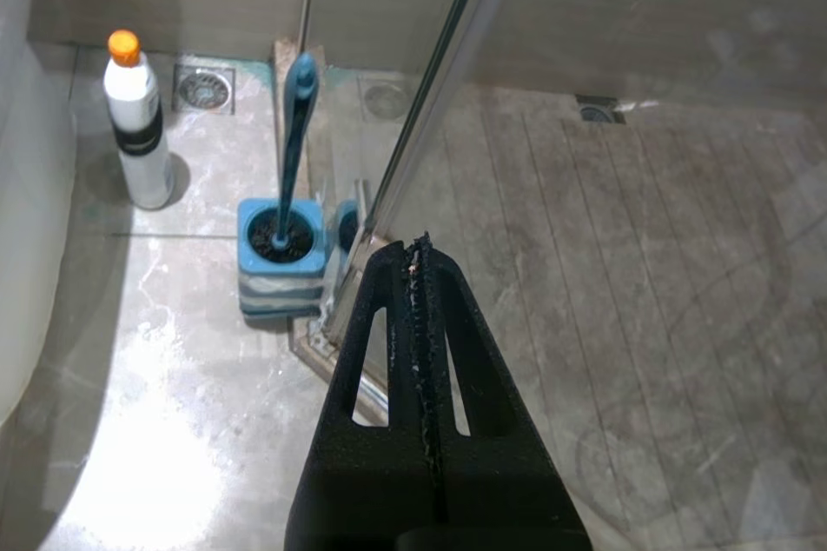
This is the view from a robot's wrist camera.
1. Would rotating the camera to the left push the cleaner bottle located at (130, 85) further from the centre of view?
No
2. Would someone who claims the cleaner bottle located at (130, 85) lies left of the image centre be mistaken?
No
3. Which half, top or bottom, does the orange cap located at (122, 39) occupy after the frame is given a three-quarter turn clockwise?
Bottom
